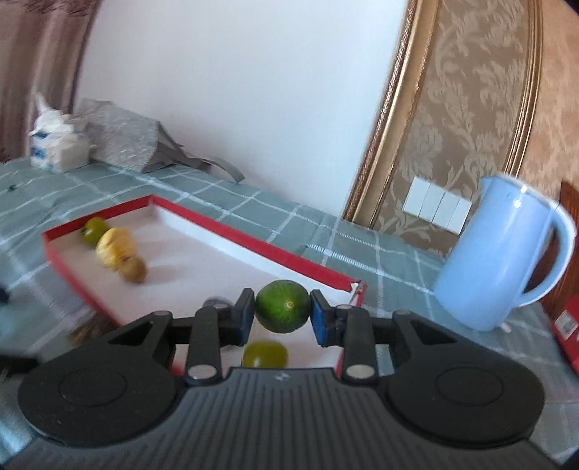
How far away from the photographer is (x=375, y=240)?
535 millimetres

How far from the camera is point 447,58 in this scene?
0.452 m

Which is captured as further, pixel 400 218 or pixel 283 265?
pixel 400 218

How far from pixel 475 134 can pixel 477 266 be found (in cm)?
37.4

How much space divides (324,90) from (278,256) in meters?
0.529

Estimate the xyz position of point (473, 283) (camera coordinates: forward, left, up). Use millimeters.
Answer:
(327, -291, -82)

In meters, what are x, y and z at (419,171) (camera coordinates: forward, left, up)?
(0.568, -0.326, 0.138)

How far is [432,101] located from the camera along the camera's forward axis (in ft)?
1.652

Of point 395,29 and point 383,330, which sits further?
point 395,29

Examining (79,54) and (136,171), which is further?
(79,54)

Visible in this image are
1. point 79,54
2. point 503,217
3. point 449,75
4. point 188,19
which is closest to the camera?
point 503,217

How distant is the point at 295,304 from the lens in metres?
0.125

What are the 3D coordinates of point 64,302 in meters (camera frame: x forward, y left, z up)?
(0.188, 0.204, -0.069)

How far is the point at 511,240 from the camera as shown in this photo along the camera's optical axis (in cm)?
28.9

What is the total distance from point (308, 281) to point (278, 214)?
226 millimetres

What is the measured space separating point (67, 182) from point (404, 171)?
0.722 meters

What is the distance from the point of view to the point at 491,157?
1.638 ft

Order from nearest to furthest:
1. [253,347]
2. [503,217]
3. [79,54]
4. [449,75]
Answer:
[253,347], [503,217], [449,75], [79,54]

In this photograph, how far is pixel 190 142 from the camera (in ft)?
2.596

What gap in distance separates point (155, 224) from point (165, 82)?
653 mm

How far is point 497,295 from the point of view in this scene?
0.302 metres

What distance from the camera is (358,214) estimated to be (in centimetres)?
63.3

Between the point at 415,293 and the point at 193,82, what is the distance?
81.7 centimetres
